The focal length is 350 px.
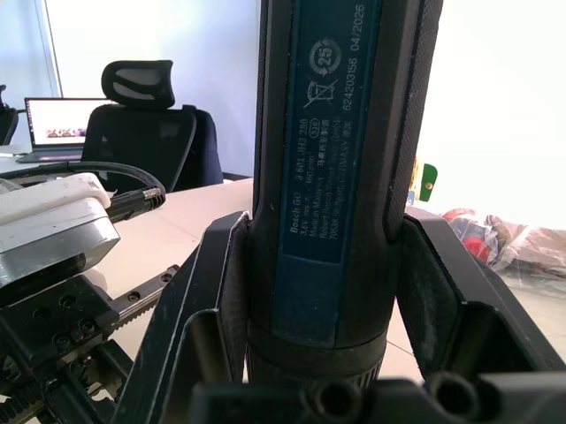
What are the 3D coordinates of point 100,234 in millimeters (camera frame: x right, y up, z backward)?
(-67, -10, -127)

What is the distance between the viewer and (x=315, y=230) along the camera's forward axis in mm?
73

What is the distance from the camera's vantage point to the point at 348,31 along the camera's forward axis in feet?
0.21

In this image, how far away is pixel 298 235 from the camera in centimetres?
7.4

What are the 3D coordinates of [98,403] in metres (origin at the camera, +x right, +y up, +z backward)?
(-0.068, -0.073, -0.127)

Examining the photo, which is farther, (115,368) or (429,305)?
(115,368)

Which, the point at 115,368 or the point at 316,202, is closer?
the point at 316,202

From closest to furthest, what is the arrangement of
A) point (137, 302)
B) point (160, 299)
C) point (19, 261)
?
point (160, 299), point (19, 261), point (137, 302)

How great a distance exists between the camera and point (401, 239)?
0.08 meters

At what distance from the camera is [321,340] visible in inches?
3.20

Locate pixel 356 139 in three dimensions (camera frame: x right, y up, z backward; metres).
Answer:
(0.014, 0.013, -0.067)

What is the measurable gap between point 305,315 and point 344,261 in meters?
0.02

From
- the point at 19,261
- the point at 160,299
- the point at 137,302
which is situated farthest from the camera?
the point at 137,302

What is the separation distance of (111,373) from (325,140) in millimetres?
129

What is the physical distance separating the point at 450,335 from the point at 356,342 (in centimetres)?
2.7

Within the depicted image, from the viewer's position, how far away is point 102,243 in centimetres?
12.8

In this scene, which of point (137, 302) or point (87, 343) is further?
point (137, 302)

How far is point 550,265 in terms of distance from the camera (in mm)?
422

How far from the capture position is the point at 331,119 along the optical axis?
0.07m

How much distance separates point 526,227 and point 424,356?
1.677 ft

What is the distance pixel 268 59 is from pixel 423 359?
0.07 metres

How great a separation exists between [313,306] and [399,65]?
53mm

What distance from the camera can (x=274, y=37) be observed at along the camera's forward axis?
0.221 ft
